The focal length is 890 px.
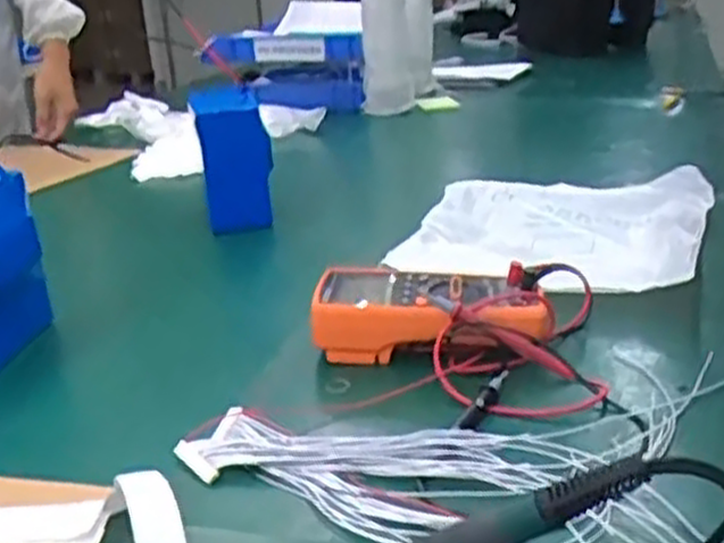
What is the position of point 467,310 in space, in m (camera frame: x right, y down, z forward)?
(0.078, 0.029, 0.650)

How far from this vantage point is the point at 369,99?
1.464m

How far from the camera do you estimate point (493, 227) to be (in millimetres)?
906

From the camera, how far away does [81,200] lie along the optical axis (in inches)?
48.12

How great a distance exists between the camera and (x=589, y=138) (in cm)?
137.6

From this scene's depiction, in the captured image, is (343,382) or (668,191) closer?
(343,382)

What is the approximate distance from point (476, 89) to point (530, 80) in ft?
0.325

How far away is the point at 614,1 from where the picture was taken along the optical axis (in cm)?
169.0

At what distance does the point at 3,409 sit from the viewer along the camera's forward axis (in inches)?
27.78

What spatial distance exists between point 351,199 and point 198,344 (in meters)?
0.497

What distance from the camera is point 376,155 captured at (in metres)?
1.383

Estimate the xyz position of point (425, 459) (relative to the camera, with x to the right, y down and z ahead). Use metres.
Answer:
(0.039, 0.116, 0.545)

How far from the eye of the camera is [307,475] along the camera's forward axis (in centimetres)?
54.8

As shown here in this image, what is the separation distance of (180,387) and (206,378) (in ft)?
0.073

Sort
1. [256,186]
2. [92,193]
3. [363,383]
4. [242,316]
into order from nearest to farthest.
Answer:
[363,383], [242,316], [256,186], [92,193]

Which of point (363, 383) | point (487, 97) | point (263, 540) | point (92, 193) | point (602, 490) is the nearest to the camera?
point (602, 490)

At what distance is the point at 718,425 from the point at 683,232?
300mm

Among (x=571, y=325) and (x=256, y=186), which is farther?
(x=256, y=186)

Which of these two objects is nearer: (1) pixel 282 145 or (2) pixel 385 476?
(2) pixel 385 476

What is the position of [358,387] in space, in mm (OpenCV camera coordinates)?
(-2, 86, 656)

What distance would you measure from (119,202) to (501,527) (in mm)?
1006

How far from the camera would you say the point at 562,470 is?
1.722 feet

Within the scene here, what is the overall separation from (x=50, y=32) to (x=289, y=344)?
2.844 feet
